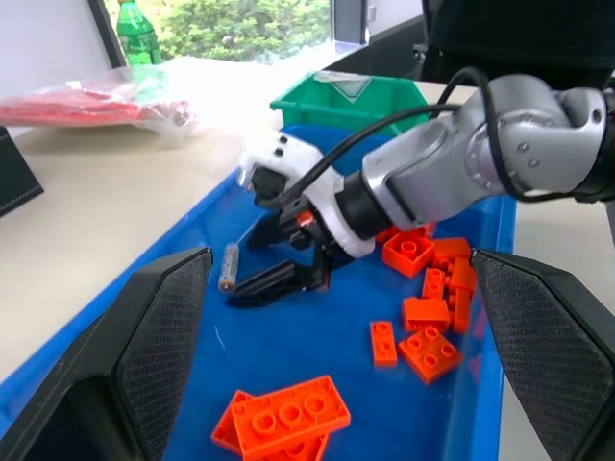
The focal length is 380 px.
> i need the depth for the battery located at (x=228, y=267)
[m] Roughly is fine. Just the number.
0.29
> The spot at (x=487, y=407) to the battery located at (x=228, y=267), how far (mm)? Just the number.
198
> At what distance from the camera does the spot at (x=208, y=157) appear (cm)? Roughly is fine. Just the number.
48
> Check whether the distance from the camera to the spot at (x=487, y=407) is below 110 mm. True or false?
false
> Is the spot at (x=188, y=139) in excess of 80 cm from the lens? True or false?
false
